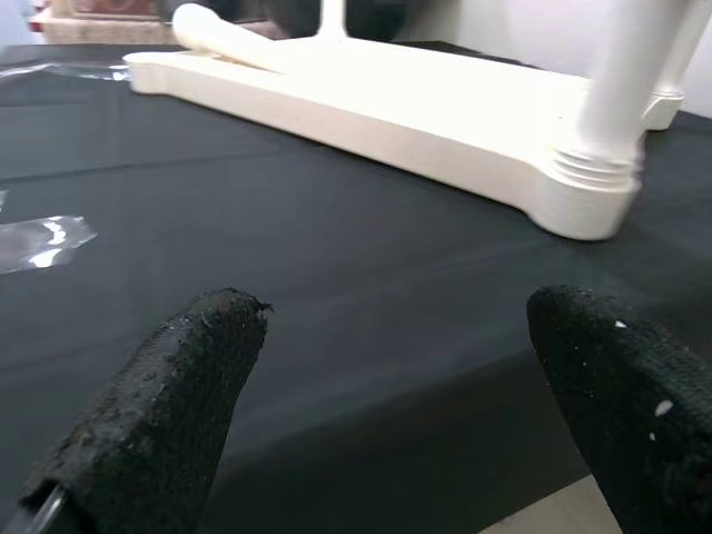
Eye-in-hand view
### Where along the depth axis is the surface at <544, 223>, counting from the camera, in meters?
About 0.289 meters.

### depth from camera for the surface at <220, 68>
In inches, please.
About 18.5 inches.

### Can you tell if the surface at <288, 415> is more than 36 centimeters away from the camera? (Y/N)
N.

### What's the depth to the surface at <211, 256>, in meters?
About 0.243 meters.

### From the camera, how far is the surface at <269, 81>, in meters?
About 0.444 meters.

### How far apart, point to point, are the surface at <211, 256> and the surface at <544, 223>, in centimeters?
About 20.4 centimeters.

